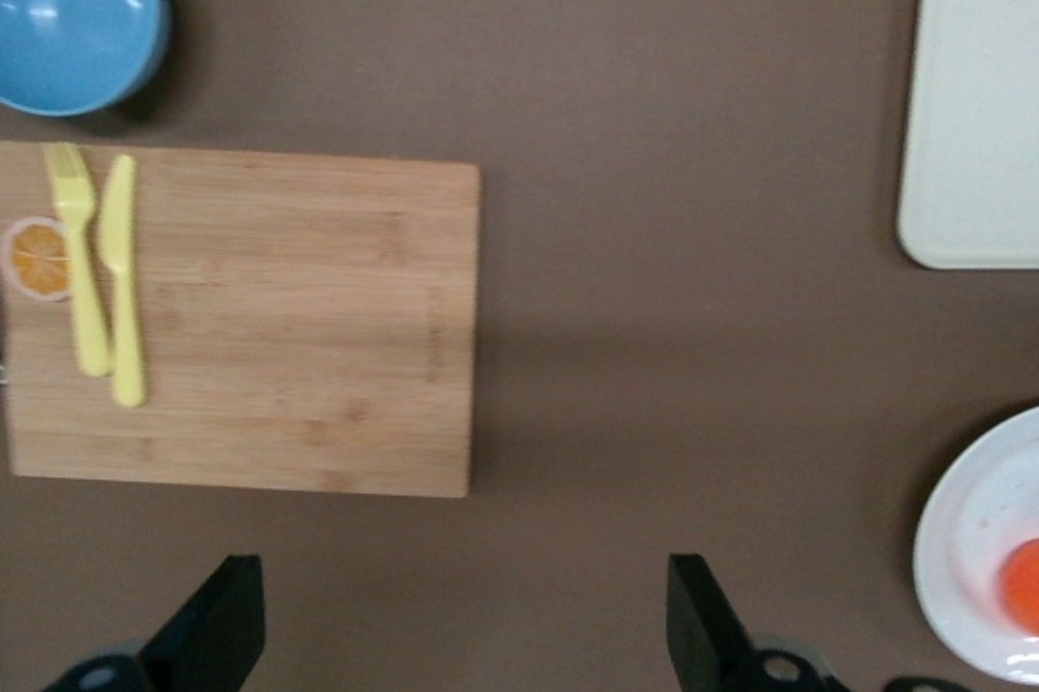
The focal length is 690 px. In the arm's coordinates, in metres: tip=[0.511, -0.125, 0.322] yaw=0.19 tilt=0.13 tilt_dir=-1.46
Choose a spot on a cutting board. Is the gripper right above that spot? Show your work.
Cutting board: pixel (310, 280)
Spot straight below the gripper: (499, 300)
Gap right in the image ~ -0.128 m
Gap up in the image ~ 0.019 m
Image right, in the arm's axes = (cos(yaw), sin(yaw)) = (cos(0.19), sin(0.19)) = (0.982, 0.189)
Image up, in the arm's axes = (-sin(yaw), cos(yaw)) = (-0.189, 0.982)
Move = gap right * image right + gap up * image up = -0.128 * (0.982, 0.189) + 0.019 * (-0.189, 0.982) = (-0.129, -0.006) m
Target = tip + move = (0.511, -0.125) + (-0.129, -0.006) = (0.382, -0.131) m
Distance to move = sqrt((-0.129)**2 + (-0.006)**2) = 0.129 m
Lined up (within 0.02 m)? 0.129 >= 0.02, so no
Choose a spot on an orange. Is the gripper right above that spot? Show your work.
Orange: pixel (30, 253)
Spot straight below the gripper: (499, 300)
Gap right in the image ~ -0.315 m
Gap up in the image ~ 0.042 m
Image right, in the arm's axes = (cos(yaw), sin(yaw)) = (cos(0.19), sin(0.19)) = (0.982, 0.189)
Image up, in the arm's axes = (-sin(yaw), cos(yaw)) = (-0.189, 0.982)
Move = gap right * image right + gap up * image up = -0.315 * (0.982, 0.189) + 0.042 * (-0.189, 0.982) = (-0.317, -0.018) m
Target = tip + move = (0.511, -0.125) + (-0.317, -0.018) = (0.194, -0.143) m
Distance to move = sqrt((-0.317)**2 + (-0.018)**2) = 0.318 m
Lined up (within 0.02 m)? 0.318 >= 0.02, so no
